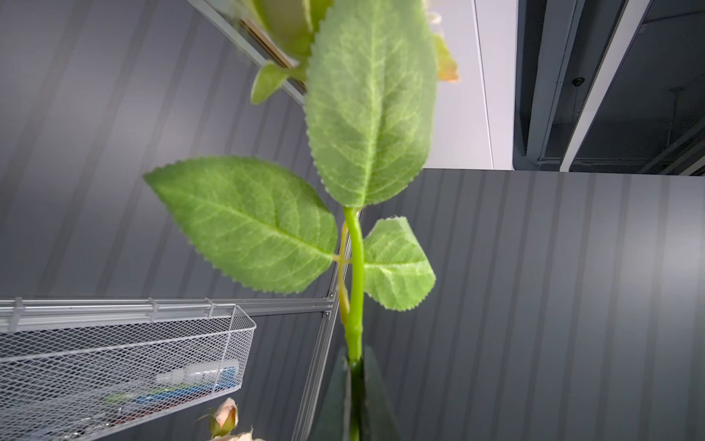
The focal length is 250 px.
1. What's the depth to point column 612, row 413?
48.2 centimetres
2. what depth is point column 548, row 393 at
53.4 centimetres
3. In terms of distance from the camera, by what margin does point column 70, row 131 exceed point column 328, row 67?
26.1 centimetres
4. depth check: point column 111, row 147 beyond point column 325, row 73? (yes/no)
yes
